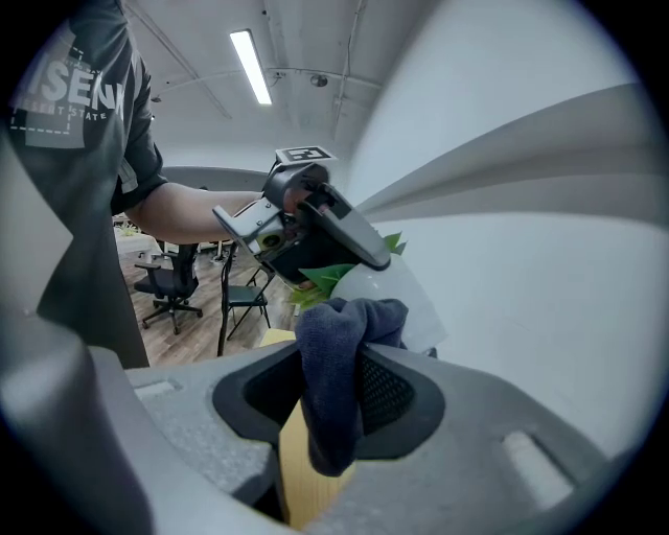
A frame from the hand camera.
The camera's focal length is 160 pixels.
How far is the dark blue cloth @ <335, 354> from where the picture was taken? [centimetres] Roughly is fine. Answer: 8
How far is the point at <324, 370> from where the picture was taken? [centimetres] Roughly is fine. Answer: 8
How far is the point at <192, 273> from where the picture was taken? [centimetres] Roughly is fine. Answer: 124
How far is the point at <361, 134> from where the picture was taken? [centimetres] Roughly is fine. Answer: 194
How far is the point at <204, 159> from where the picture was taken? [centimetres] Roughly is fine. Answer: 244
How far is the point at <374, 265> from where the picture was taken? [centimetres] Roughly is fine. Answer: 14
